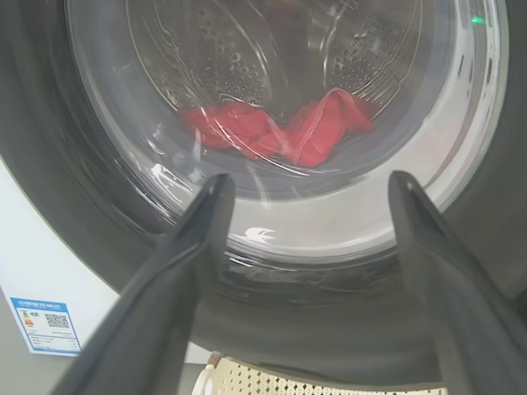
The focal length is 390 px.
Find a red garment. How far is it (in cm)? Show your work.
Location: (234, 124)
Edge pixels: (202, 142), (370, 122)
Size in pixels = √((370 − 202)² + (142 − 122)²) = 169 px
Real size ≈ 18.6 cm
Distance from the camera = focal length × real size ÷ size in pixels = 390 × 18.6 ÷ 169 = 42.9 cm
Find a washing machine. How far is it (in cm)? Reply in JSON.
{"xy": [301, 17], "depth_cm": 37.9}
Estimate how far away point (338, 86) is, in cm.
41.4
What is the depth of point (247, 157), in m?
0.436
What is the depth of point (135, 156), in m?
0.376
